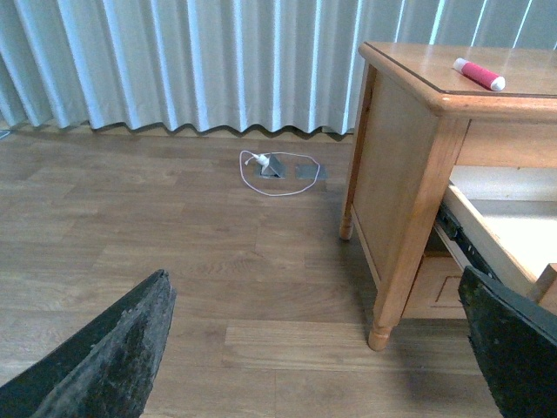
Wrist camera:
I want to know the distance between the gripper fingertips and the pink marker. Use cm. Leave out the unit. 43
